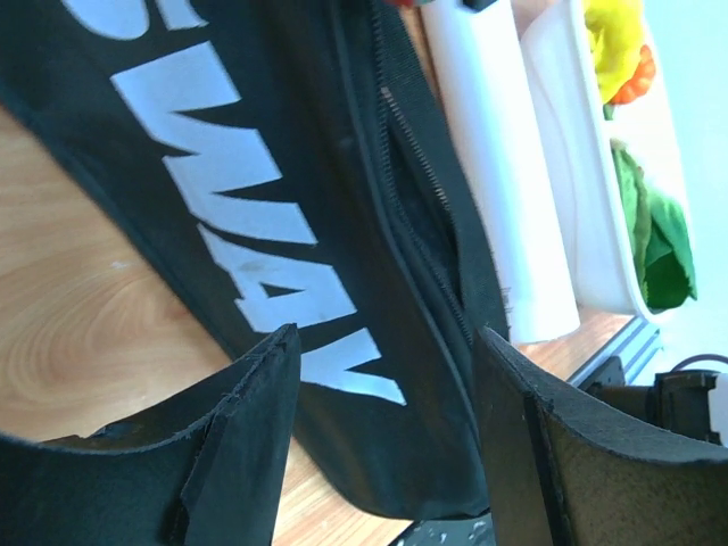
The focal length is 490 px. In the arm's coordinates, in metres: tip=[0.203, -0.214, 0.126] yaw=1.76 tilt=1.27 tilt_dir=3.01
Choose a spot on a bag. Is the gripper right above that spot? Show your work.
Bag: at (238, 190)
Going straight down, the gripper lands at: (203, 356)
Offset right in the picture ≈ -0.028 m, ignoring height (the point only appears right of the landing spot because of the viewpoint)
Offset up in the picture ≈ 0.053 m
Picture right, in the arm's axes = (cos(yaw), sin(yaw)) = (cos(1.76), sin(1.76)) = (-0.188, 0.982)
Picture up, in the arm's axes = (-sin(yaw), cos(yaw)) = (-0.982, -0.188)
Move = offset right × picture right + offset up × picture up = -0.028 × (-0.188, 0.982) + 0.053 × (-0.982, -0.188) = (-0.047, -0.037) m
New position = tip + move = (0.203, -0.214) + (-0.047, -0.037) = (0.156, -0.251) m
Length of the move = √((-0.047)² + (-0.037)²) = 0.060 m
Lined up (within 0.02 m)? 0.060 ≥ 0.02, so no
